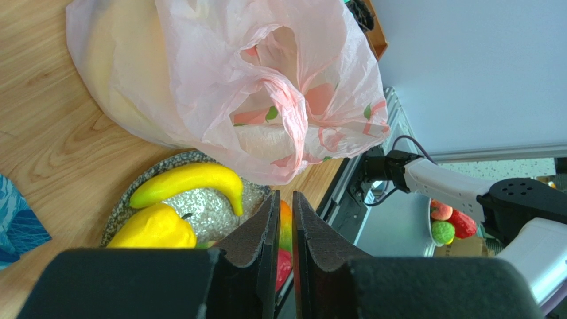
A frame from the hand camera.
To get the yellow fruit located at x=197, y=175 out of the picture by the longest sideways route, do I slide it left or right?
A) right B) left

A) right

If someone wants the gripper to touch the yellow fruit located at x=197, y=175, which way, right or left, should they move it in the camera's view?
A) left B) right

A) left

